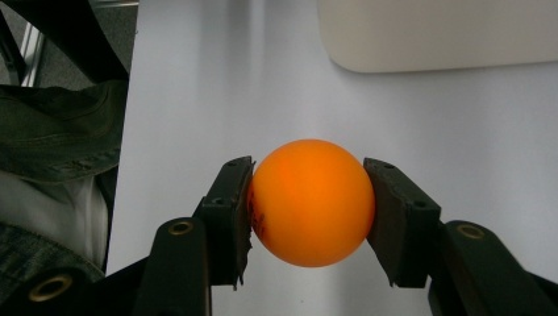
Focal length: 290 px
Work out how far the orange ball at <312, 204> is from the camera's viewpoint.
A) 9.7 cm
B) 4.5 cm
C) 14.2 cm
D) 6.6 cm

D

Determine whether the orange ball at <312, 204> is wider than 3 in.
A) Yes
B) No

B

